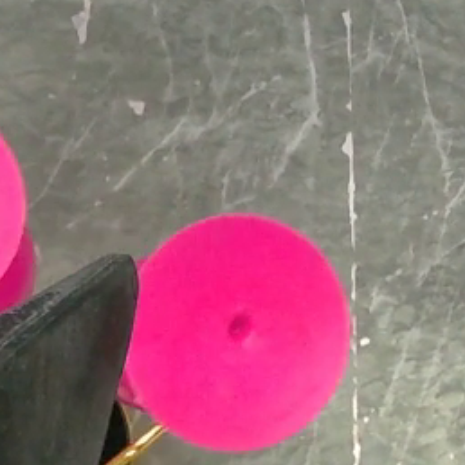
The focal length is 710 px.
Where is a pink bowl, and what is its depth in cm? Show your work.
Pixel: (238, 348)
Endpoints: (221, 449), (259, 217)
Apparent size = √((259 - 221)² + (449 - 217)²) = 235 px
Real size ≈ 7.3 cm
Distance from the camera = focal length · real size / apparent size = 710 · 7.3 / 235 = 22.1 cm
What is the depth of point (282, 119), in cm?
59.0
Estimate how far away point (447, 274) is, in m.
0.61
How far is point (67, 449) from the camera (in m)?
0.11
